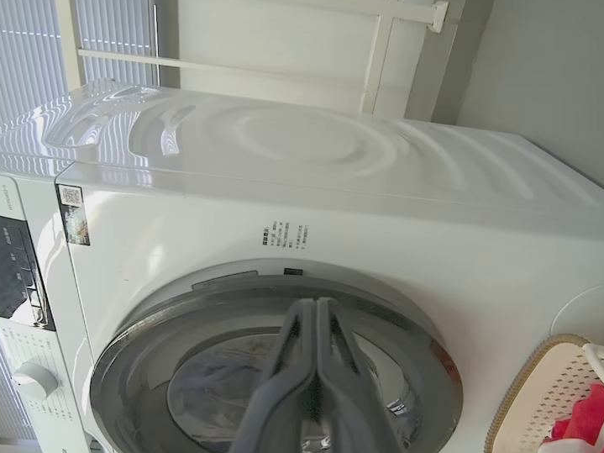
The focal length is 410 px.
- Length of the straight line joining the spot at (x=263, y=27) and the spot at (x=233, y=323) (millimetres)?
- Approximately 905 millimetres.
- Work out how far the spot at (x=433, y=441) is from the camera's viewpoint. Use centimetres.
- Approximately 53.9 centimetres.
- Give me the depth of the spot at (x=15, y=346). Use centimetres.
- Approximately 51.7 centimetres.
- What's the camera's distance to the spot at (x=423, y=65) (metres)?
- Approximately 1.139 metres.
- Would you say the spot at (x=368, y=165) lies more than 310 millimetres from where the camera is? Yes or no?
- Yes.
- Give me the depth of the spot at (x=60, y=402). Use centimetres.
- Approximately 55.6 centimetres.
